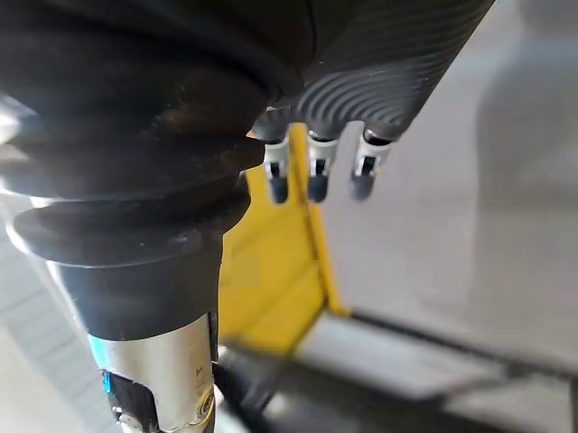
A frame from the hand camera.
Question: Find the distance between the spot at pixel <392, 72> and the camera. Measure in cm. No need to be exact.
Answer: Roughly 7 cm from the viewpoint.

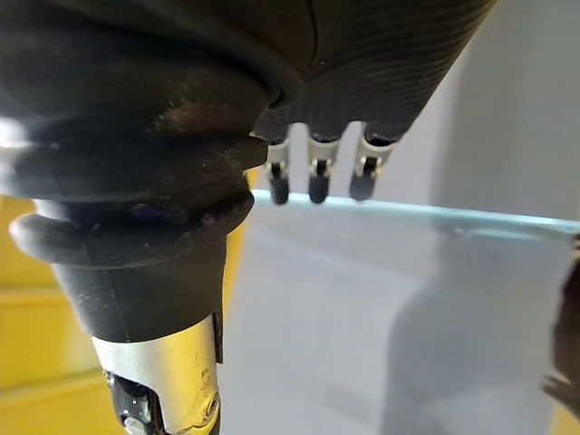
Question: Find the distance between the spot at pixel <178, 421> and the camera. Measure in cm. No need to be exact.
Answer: Roughly 9 cm from the viewpoint.

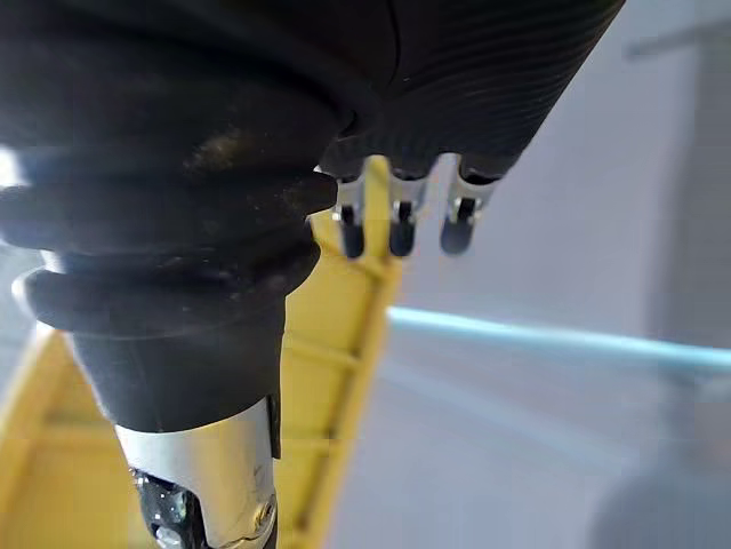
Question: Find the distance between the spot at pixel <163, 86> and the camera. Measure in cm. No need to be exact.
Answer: Roughly 4 cm from the viewpoint.

